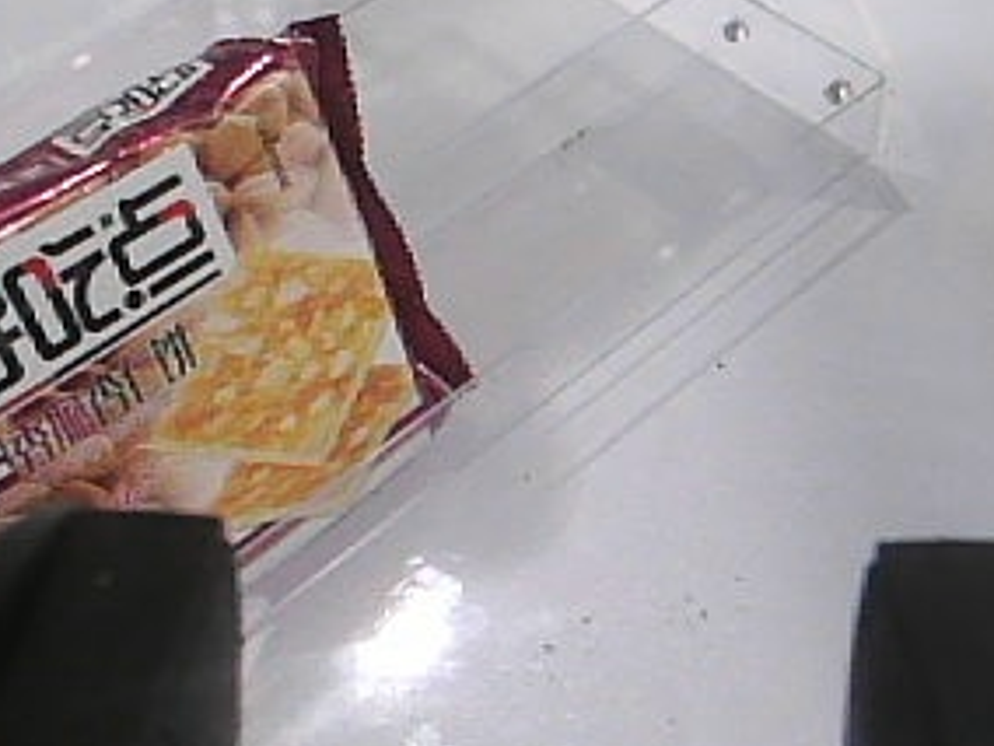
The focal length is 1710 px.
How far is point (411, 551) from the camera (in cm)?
45.6
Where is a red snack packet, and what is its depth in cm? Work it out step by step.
Location: (166, 313)
Opposite edges: (25, 151), (253, 545)
Size in pixels = sqrt((253 - 25)^2 + (545 - 151)^2) = 455 px
True size ≈ 11.3 cm
Distance from the camera = focal length * true size / size in pixels = 1710 * 11.3 / 455 = 42.5 cm
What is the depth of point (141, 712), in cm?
9.2
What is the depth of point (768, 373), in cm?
49.7
